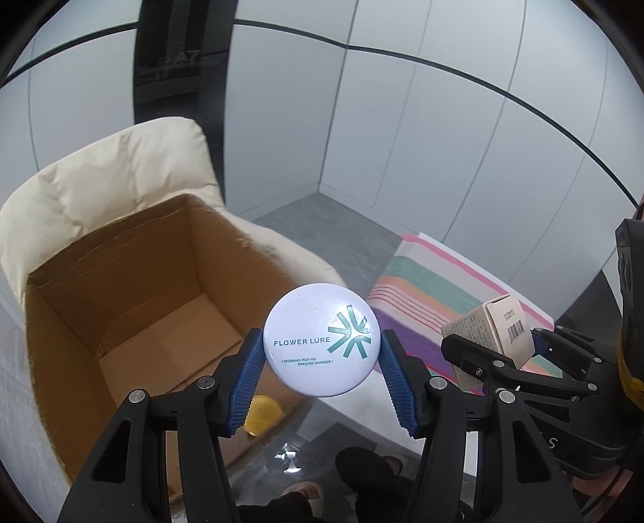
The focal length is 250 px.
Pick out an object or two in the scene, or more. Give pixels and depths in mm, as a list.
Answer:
- open cardboard box (121, 306): 305 mm

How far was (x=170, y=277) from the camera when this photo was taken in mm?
367

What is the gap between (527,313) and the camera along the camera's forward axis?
19.98 inches

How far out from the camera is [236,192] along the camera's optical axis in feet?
3.711

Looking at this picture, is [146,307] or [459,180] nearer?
[146,307]

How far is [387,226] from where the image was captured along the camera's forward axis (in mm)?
1492

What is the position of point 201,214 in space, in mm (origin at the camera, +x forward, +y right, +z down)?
(297, -159, -77)

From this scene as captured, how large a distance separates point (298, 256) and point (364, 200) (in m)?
1.220

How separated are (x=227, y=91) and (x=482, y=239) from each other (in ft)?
4.611

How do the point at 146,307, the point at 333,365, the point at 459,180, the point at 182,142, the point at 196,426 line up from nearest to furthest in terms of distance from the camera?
1. the point at 196,426
2. the point at 333,365
3. the point at 146,307
4. the point at 182,142
5. the point at 459,180

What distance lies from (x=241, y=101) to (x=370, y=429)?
3.756ft

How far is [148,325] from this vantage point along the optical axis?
36.4 centimetres

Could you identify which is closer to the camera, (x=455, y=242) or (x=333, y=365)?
(x=333, y=365)

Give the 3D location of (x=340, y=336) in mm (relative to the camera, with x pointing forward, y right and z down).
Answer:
(112, 10, 30)

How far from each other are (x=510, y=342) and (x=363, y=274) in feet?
3.541

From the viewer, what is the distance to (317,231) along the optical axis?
1372 millimetres

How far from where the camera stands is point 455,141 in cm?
96.0

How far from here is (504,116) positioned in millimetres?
725
